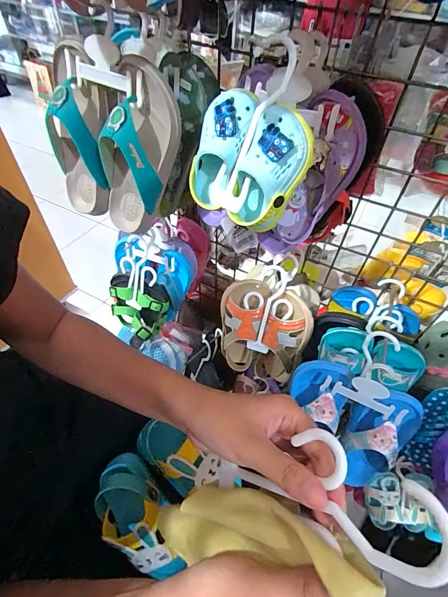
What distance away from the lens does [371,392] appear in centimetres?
43.3

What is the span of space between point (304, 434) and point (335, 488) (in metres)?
0.035

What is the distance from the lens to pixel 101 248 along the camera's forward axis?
5.426 feet

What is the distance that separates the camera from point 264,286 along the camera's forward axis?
0.554m

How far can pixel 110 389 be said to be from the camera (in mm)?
304

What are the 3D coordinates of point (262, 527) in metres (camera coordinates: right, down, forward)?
(0.026, 0.151, 0.206)

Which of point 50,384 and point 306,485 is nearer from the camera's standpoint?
point 306,485

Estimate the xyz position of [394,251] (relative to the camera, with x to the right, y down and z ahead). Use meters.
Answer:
(0.311, -0.085, 0.571)

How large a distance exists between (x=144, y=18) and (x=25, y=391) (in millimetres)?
480

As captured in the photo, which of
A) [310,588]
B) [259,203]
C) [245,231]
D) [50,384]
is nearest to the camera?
[310,588]

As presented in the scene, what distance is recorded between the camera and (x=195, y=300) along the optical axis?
893mm

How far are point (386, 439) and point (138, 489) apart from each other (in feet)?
1.096

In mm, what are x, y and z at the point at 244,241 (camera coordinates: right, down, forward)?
(34, -92, 507)

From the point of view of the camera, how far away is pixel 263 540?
8.03 inches

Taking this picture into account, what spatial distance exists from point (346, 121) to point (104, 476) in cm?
46.8

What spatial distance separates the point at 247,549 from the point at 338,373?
11.45 inches

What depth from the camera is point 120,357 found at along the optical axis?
0.292 m

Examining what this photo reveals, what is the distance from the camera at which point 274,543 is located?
0.200m

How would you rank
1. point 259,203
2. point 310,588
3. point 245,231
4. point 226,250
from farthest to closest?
point 226,250 > point 245,231 > point 259,203 > point 310,588

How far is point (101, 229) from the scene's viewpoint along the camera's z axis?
1.642m

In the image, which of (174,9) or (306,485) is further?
(174,9)

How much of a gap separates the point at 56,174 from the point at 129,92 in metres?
1.566

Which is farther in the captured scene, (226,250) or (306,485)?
(226,250)
